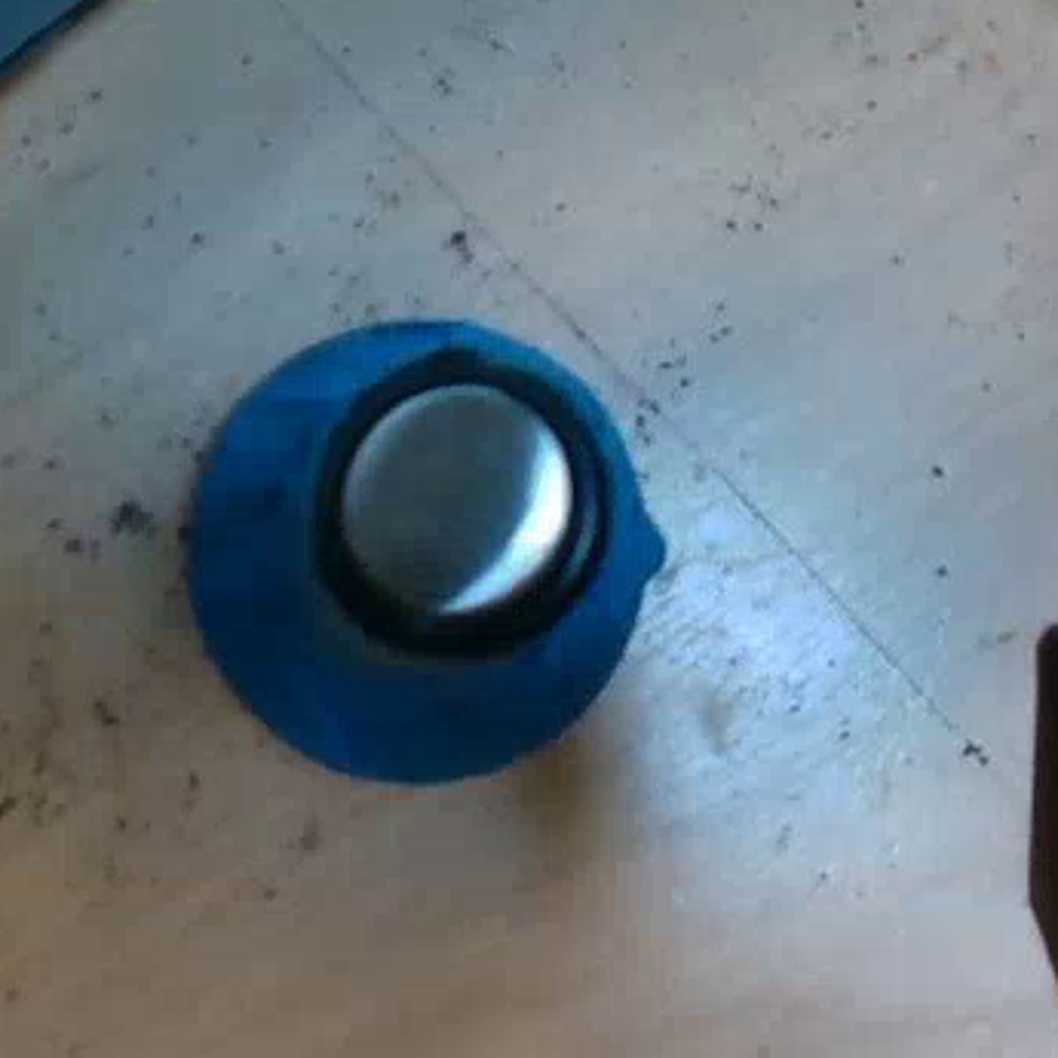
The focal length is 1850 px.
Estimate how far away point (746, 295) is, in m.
0.22
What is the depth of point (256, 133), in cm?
22.1
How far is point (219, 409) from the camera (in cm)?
21.5
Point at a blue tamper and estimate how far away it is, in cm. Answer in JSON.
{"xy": [424, 544], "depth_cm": 14.4}
